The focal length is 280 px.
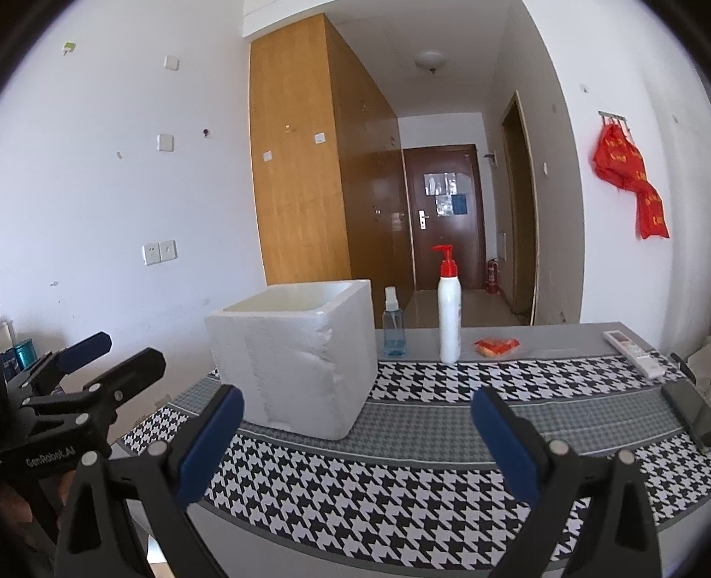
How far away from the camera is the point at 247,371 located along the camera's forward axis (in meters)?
0.314

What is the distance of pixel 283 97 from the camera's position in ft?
4.706

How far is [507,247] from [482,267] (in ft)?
2.730

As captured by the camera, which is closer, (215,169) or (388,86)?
(215,169)

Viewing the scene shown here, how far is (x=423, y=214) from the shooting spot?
376.1cm

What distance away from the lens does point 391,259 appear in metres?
2.585

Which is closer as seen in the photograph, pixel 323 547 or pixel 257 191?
pixel 323 547

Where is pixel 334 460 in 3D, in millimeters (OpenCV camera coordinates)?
(-23, 190, 273)

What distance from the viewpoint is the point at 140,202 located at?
2.975 ft

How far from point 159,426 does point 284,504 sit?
26.8 centimetres

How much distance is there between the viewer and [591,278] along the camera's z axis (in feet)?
3.460

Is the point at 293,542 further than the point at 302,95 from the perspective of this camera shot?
No

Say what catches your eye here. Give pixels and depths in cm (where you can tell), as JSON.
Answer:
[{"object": "dark phone", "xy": [696, 416]}, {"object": "dark door", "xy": [444, 215], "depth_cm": 367.2}, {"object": "bench", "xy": [518, 335]}, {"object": "wooden wardrobe", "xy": [306, 169], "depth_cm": 151.6}, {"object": "houndstooth cloth", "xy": [403, 478], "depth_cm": 23.6}, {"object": "white remote control", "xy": [636, 354]}]

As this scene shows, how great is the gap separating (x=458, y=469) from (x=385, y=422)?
12.2 cm

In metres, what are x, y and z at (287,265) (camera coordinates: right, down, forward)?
(-0.421, -0.150, 1.706)

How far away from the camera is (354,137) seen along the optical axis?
172.7 cm

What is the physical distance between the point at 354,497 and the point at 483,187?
13.005 ft

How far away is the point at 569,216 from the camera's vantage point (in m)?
1.189
